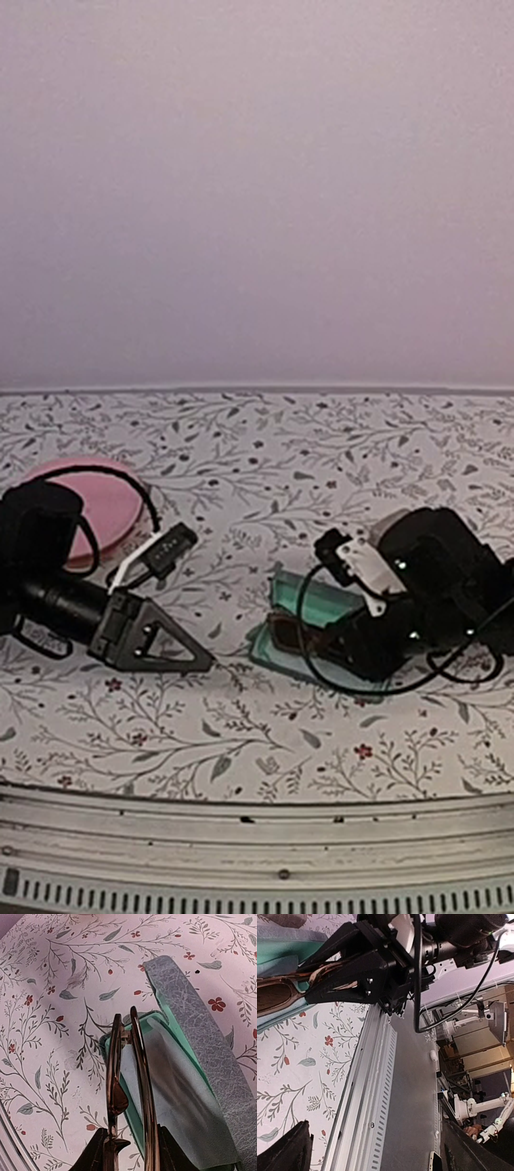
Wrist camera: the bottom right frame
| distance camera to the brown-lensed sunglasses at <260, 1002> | 5 inches |
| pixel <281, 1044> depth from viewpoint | 8 inches |
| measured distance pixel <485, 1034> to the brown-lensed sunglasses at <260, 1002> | 204 inches |
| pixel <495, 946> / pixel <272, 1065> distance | 14 inches |
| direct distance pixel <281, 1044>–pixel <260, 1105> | 3 inches |
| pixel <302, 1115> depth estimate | 8 inches |
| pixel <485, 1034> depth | 176 inches |
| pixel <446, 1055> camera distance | 197 inches |
